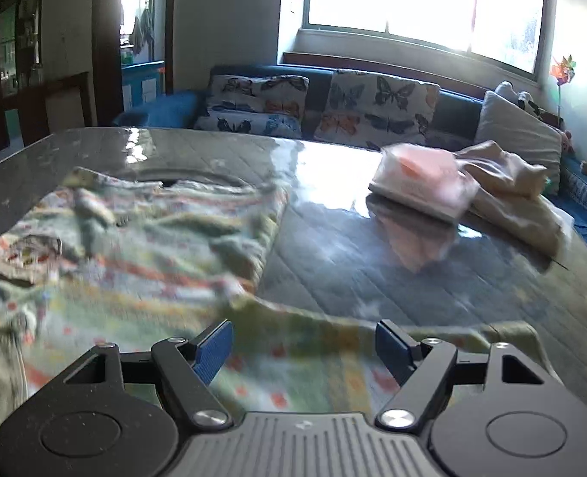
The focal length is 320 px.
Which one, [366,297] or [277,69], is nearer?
[366,297]

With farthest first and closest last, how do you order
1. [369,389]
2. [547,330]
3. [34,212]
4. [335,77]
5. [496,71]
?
[496,71] → [335,77] → [34,212] → [547,330] → [369,389]

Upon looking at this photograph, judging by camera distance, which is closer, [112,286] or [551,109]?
[112,286]

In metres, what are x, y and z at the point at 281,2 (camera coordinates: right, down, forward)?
(-0.086, -1.511, 1.642)

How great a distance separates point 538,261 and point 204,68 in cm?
223.8

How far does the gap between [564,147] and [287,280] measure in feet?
7.159

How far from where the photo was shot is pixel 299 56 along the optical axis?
1.969 metres

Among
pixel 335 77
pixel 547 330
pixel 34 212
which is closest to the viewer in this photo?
pixel 547 330

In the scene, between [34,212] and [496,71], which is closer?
[34,212]

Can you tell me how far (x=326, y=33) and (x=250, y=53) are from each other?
746mm

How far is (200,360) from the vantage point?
0.315ft

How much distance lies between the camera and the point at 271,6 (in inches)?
64.84

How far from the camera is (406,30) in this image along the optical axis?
2.117 meters

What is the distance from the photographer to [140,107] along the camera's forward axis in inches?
57.56

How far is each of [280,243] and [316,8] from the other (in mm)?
2727

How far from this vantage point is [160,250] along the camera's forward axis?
0.280m

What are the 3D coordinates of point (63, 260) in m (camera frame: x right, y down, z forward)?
(-0.227, 0.020, 0.255)

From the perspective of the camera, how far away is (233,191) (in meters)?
0.377

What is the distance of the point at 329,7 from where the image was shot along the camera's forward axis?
2.166 m

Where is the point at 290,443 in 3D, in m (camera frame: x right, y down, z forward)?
(-0.001, 0.036, 0.048)

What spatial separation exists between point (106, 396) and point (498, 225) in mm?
427

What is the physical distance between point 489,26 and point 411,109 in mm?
1484

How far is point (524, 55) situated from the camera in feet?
6.138
